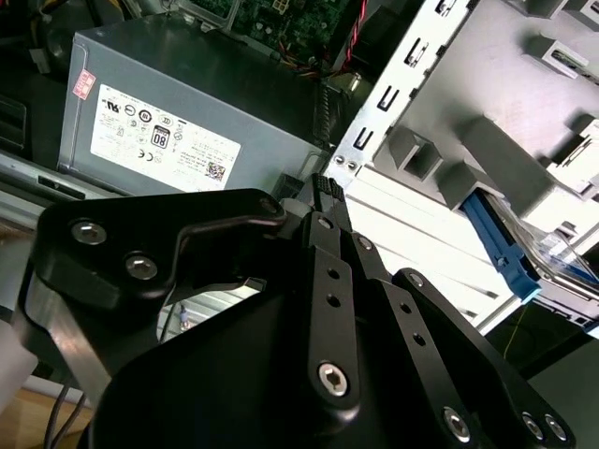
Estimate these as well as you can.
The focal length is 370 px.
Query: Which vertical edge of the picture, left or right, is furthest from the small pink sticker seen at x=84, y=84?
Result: right
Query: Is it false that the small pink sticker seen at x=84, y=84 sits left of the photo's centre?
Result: no
